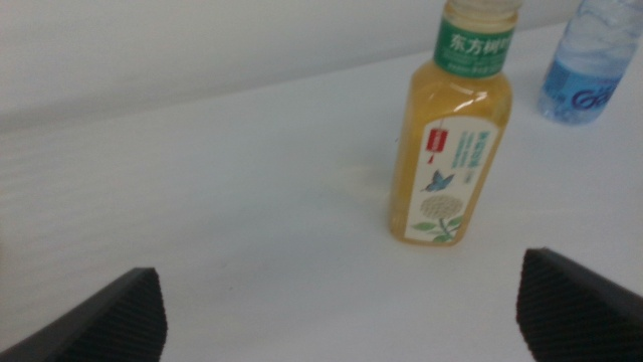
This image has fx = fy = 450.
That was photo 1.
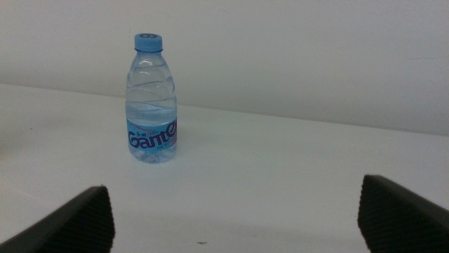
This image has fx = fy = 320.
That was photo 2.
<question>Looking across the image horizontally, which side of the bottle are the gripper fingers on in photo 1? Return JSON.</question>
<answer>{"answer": "left"}</answer>
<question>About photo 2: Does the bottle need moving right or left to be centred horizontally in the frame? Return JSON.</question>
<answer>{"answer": "right"}</answer>
